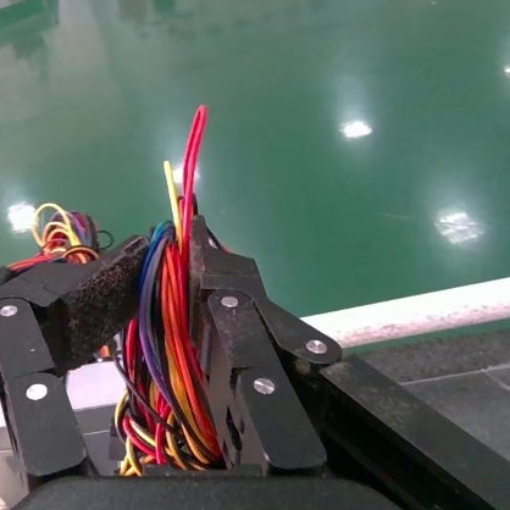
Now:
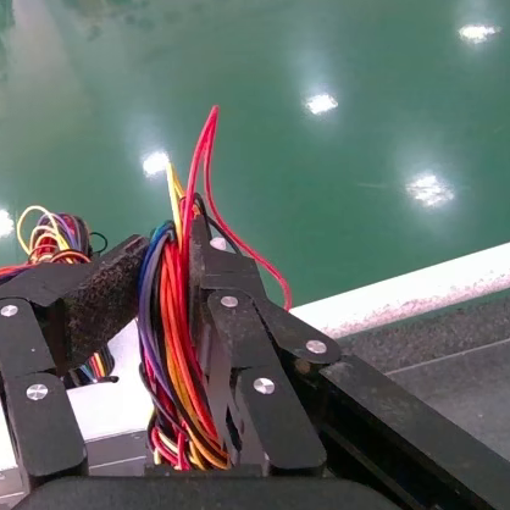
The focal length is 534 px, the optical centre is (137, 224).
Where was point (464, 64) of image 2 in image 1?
[503, 102]
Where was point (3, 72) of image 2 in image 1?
[42, 70]
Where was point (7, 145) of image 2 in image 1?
[40, 142]
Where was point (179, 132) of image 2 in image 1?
[209, 145]
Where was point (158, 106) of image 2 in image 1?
[190, 118]
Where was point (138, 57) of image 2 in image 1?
[176, 68]
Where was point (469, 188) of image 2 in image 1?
[492, 227]
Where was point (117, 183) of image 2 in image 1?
[143, 189]
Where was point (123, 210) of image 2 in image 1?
[146, 216]
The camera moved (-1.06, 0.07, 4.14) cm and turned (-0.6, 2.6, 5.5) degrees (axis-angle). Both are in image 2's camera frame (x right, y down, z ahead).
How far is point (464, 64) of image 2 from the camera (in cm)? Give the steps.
Same point in image 1: (503, 102)
Lens distortion: small
Without the rotation = (503, 102) rotated by (0.6, -2.6, -5.5) degrees = (456, 67)
Disparity in x = 456 - 464 = -8 px, too small to triangulate
Estimated depth: about 207.6 cm
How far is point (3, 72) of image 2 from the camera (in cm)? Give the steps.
Same point in image 1: (42, 70)
Lens distortion: small
Without the rotation = (42, 70) rotated by (0.6, -2.6, -5.5) degrees = (2, 74)
Disparity in y = 74 - 72 = 2 px, too small to triangulate
Estimated depth: about 360.7 cm
